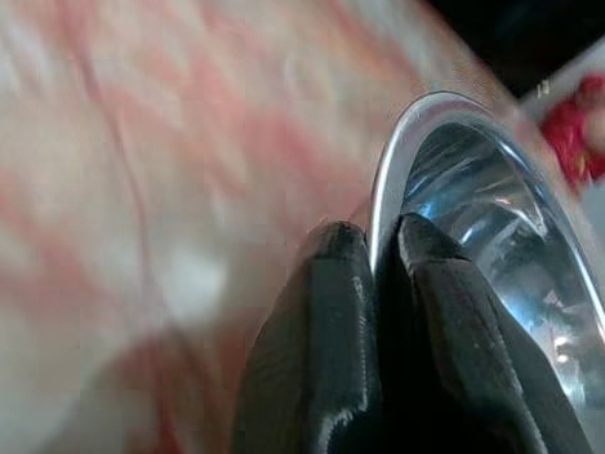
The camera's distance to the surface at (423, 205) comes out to 6.3 in.
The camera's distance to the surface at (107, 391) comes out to 4.6 in.
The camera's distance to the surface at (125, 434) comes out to 4.5 in.
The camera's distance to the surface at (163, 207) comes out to 6.4 in.
